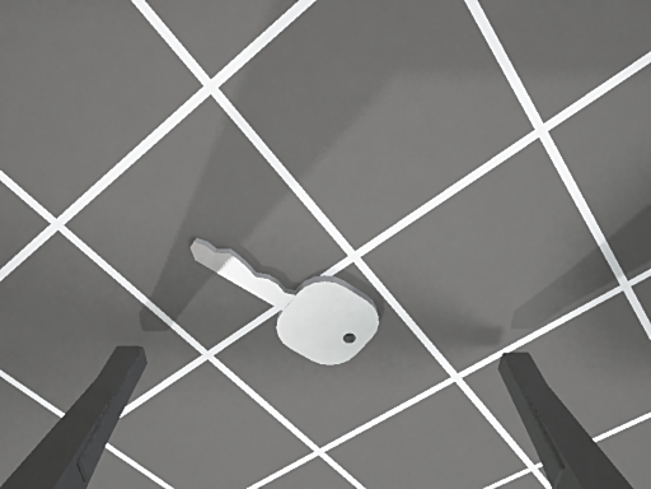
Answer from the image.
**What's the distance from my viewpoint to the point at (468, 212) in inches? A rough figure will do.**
5 in

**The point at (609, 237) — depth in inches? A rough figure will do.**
5 in

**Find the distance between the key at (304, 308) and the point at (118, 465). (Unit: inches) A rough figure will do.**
4 in

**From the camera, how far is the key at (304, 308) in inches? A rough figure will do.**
5 in

